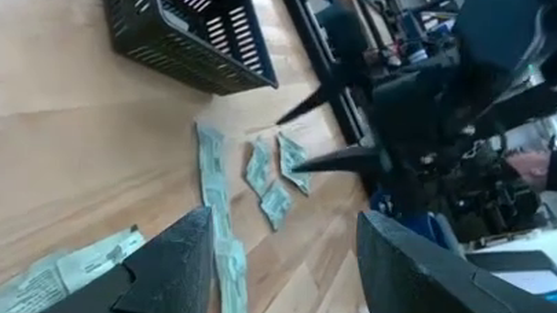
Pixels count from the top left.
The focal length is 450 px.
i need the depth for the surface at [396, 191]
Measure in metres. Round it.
Approx. 0.39 m.

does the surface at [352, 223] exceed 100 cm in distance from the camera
No.

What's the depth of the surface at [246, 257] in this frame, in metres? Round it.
Approx. 0.34 m.

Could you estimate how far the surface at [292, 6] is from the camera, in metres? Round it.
Approx. 0.74 m.

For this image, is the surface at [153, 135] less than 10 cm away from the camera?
No.

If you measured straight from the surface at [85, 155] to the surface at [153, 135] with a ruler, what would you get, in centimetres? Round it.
Approx. 6 cm.

